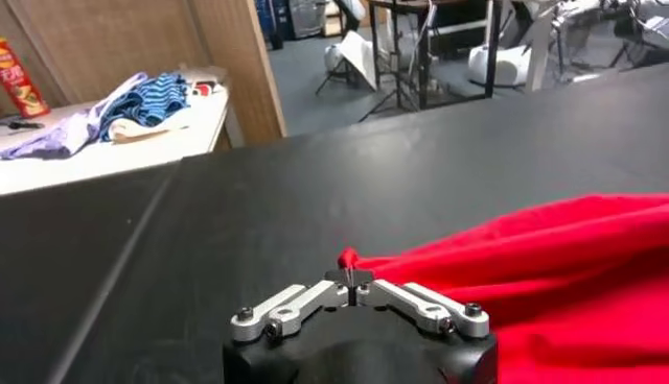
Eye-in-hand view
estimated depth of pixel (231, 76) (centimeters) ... 106.0
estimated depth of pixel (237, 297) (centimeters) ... 31.2
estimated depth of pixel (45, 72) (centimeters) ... 109.5
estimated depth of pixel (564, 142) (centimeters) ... 44.9
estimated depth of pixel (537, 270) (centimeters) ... 25.3
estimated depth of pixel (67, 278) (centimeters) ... 37.0
